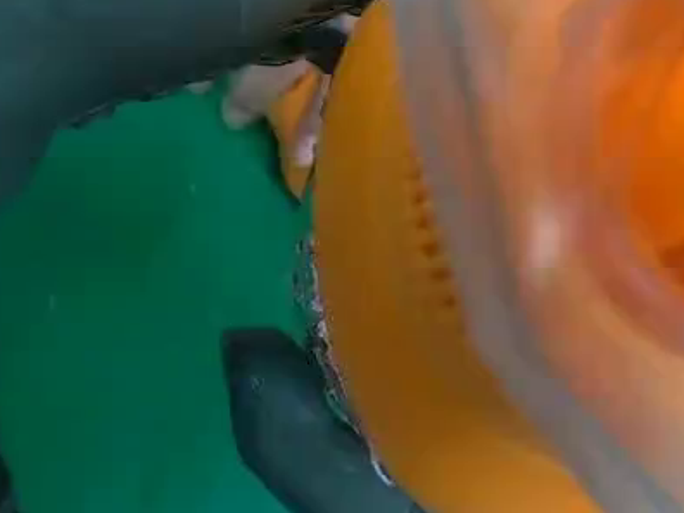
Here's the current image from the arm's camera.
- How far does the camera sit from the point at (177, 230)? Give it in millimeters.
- 334 millimeters
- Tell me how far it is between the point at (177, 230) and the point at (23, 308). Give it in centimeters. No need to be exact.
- 7 centimeters
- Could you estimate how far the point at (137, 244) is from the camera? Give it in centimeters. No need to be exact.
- 32 centimeters
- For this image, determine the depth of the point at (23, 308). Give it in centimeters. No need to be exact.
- 28 centimeters
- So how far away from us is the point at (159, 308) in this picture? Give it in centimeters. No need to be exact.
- 32 centimeters
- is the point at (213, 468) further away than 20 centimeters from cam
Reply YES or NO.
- YES
